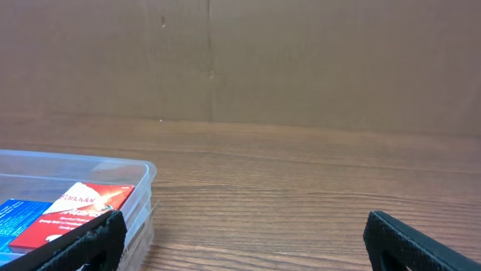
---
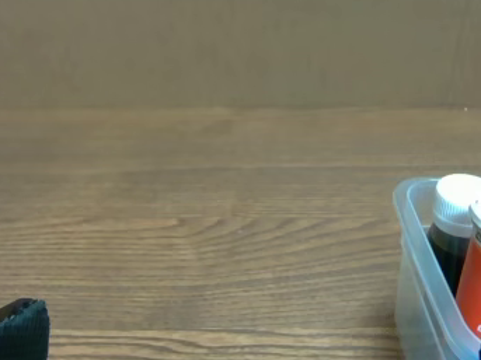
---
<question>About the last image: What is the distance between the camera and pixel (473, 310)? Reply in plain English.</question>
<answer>I'd say 7 inches.</answer>
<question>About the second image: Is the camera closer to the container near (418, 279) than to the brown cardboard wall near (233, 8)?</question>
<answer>yes</answer>
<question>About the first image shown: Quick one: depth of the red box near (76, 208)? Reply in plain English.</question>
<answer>10 inches.</answer>
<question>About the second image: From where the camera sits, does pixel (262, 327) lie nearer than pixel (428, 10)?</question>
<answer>yes</answer>
